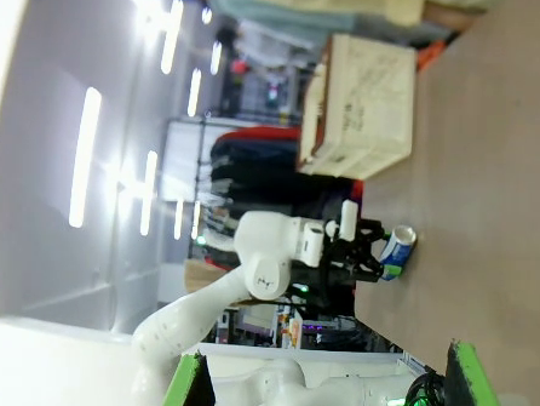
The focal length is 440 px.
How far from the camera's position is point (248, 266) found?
88.7cm

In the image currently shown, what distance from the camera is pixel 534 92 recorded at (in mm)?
473

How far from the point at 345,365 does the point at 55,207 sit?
2.129 m

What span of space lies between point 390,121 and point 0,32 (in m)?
2.215

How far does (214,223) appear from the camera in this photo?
206.6 centimetres

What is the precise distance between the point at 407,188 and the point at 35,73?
2.480 m

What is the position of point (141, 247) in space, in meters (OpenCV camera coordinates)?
(-1.185, 0.398, 3.908)

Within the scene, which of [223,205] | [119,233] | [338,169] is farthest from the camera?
[119,233]

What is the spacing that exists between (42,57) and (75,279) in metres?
1.516

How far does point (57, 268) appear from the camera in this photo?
2.710m

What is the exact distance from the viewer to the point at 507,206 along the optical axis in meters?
0.521

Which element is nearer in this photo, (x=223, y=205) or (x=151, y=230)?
(x=223, y=205)

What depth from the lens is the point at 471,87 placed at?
2.157 ft

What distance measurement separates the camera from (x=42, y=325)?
6.034 ft

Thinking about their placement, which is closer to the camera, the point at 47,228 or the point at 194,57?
the point at 47,228

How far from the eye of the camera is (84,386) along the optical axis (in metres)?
1.655

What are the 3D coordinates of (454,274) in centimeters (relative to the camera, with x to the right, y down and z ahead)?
(29.4, 11.4, 65.4)

